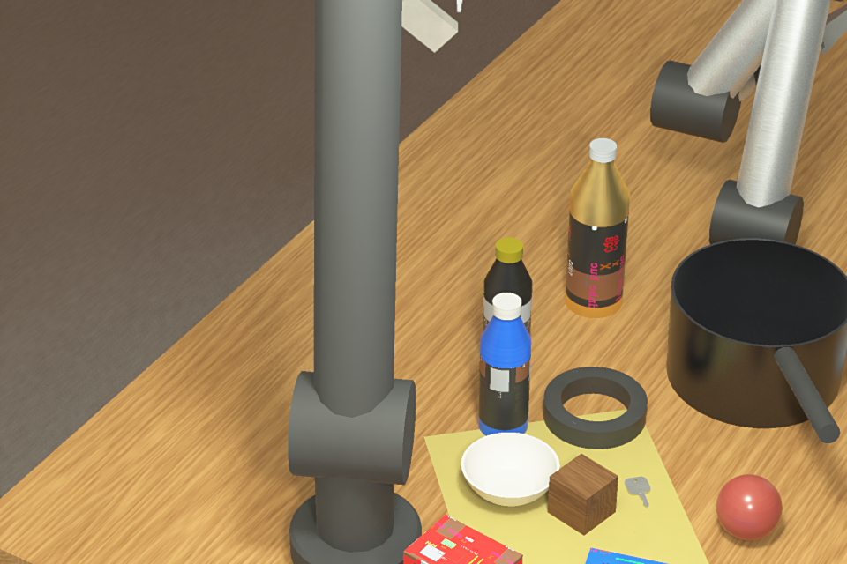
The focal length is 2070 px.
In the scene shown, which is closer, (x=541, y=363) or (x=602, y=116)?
(x=541, y=363)

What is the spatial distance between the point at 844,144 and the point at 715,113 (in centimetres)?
36.6

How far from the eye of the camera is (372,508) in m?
2.02

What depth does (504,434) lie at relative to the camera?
7.184 ft

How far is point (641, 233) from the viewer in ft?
8.36

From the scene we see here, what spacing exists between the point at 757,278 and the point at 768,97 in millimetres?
207

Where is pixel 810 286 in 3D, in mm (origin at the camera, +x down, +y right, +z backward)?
(5, 438, -2343)

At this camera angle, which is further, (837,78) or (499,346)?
(837,78)

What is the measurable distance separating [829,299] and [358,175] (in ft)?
2.33

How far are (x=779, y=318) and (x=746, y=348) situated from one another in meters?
0.22

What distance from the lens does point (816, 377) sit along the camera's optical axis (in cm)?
222.6

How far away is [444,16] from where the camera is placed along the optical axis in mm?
2323

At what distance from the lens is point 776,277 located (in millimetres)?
2362

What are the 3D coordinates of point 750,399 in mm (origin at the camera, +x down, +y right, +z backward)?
(127, 352, -2228)

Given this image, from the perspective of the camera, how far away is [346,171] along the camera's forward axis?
6.055ft

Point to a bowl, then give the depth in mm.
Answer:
[509, 468], 2191 mm

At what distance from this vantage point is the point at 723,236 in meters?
2.39

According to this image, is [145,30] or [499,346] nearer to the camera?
[499,346]
